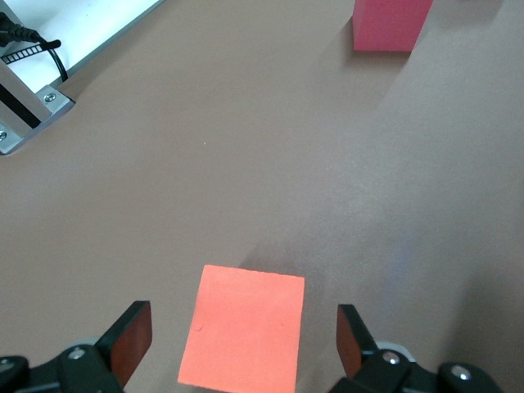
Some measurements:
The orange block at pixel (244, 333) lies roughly 0.9 centimetres from the fingertips.
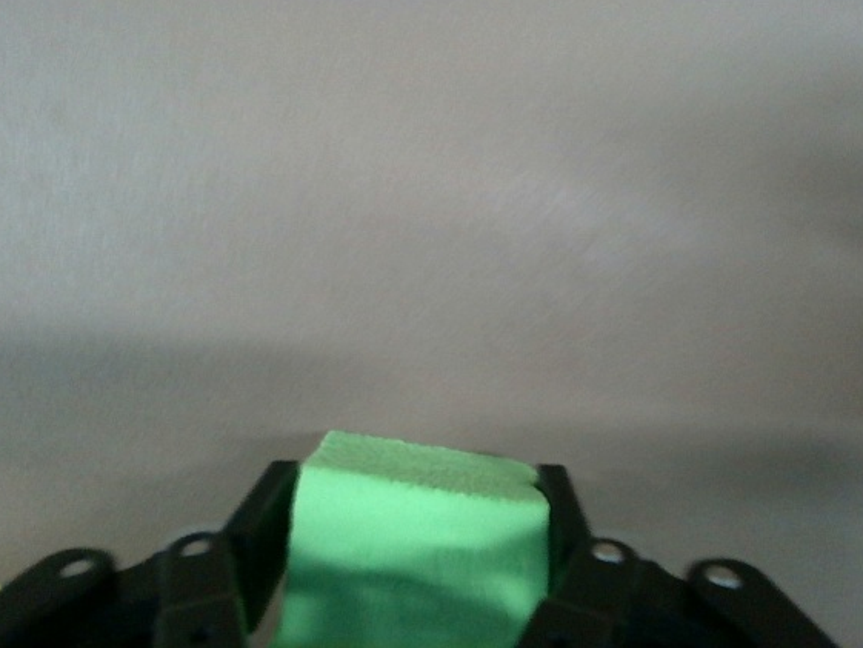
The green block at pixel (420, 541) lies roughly 4.1 centimetres from the fingertips.
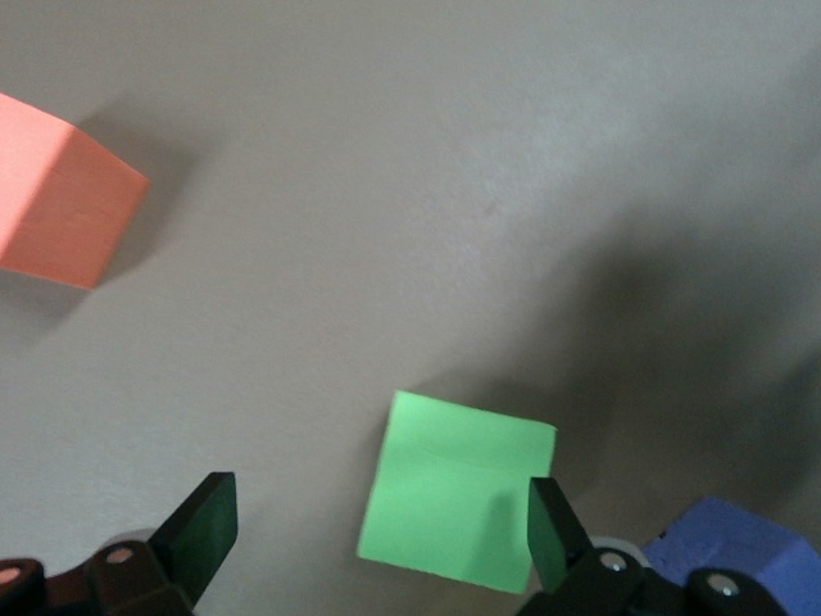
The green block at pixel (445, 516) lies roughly 2.5 centimetres from the fingertips.
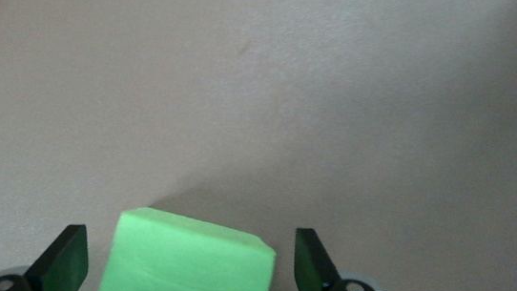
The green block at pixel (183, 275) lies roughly 3.1 centimetres from the fingertips.
